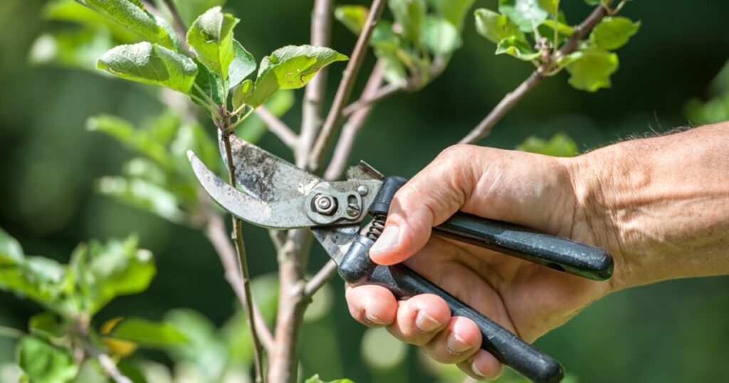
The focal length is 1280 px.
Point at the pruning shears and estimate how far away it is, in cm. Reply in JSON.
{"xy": [352, 240], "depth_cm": 60.3}
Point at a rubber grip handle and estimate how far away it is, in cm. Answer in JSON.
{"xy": [529, 245], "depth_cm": 57.9}
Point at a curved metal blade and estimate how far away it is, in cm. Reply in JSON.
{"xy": [250, 203], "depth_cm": 57.1}
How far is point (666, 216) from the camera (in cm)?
64.8
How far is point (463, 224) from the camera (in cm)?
59.5
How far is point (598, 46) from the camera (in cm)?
62.7
